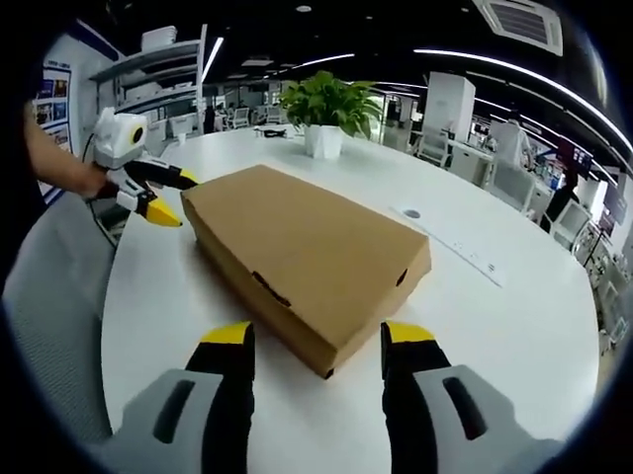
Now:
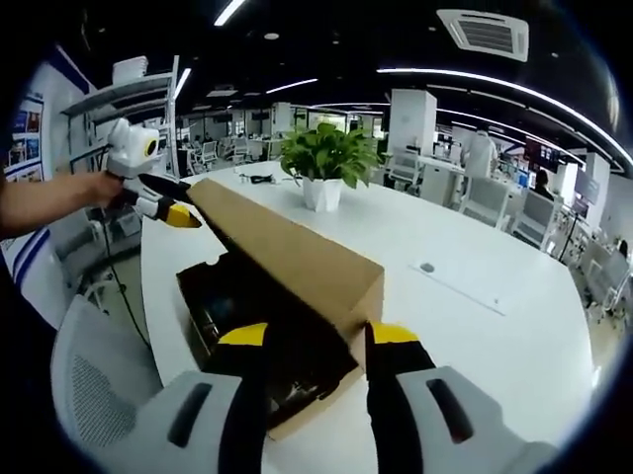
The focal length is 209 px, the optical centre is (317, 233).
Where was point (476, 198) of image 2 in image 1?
[500, 186]
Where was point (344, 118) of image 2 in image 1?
[383, 97]
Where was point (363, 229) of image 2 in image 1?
[354, 174]
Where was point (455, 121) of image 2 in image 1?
[494, 115]
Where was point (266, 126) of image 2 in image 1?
hidden
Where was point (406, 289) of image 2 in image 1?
hidden
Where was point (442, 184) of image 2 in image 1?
[470, 170]
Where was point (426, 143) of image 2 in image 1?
[461, 130]
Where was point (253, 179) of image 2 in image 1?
[266, 133]
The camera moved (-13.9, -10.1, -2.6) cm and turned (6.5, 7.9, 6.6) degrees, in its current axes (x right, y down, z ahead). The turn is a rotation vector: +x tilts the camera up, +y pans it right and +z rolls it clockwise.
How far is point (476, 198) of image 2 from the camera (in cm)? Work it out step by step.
Match in image 1: (500, 186)
Lens distortion: too large to triangulate
Depth by eye ~ 154.3 cm
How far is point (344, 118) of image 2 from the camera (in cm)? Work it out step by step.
Match in image 1: (383, 97)
Lens distortion: too large to triangulate
Depth by eye ~ 594.6 cm
